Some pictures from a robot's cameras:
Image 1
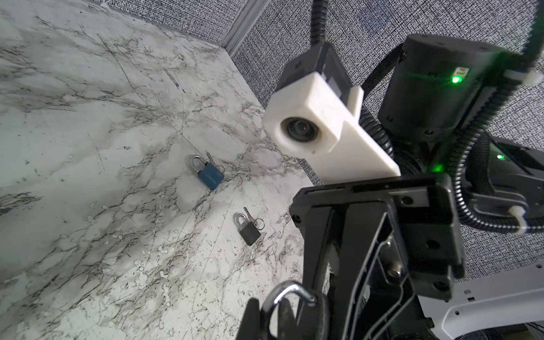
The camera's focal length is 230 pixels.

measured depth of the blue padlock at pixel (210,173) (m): 0.37
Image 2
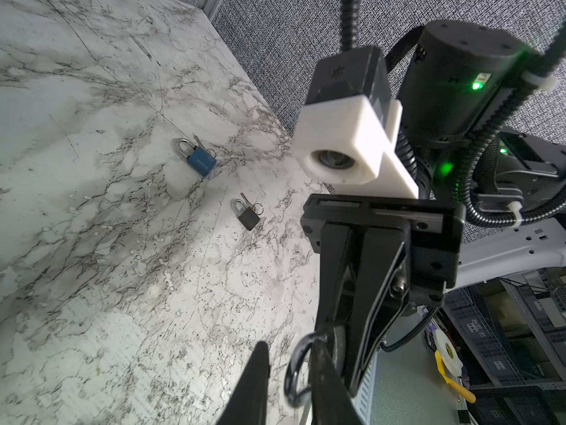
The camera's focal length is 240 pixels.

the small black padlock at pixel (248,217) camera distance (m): 0.39
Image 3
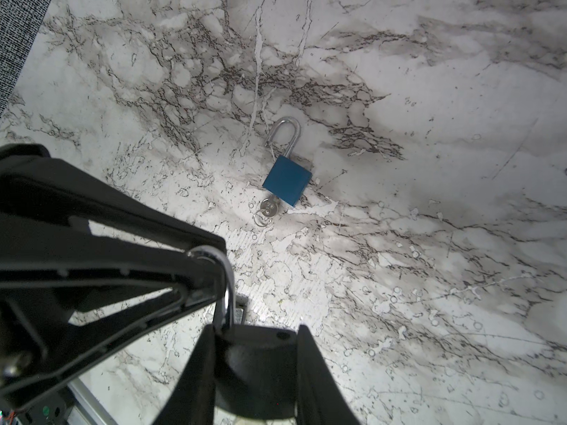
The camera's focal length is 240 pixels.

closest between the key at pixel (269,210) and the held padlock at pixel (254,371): held padlock
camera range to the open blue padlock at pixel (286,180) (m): 0.23
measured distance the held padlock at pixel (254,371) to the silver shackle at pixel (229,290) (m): 0.03
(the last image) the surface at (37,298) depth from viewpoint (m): 0.08
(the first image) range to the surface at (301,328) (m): 0.10
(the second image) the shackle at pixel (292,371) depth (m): 0.08
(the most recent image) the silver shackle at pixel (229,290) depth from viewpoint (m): 0.10
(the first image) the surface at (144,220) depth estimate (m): 0.27
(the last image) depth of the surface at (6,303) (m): 0.07
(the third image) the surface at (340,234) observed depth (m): 0.23
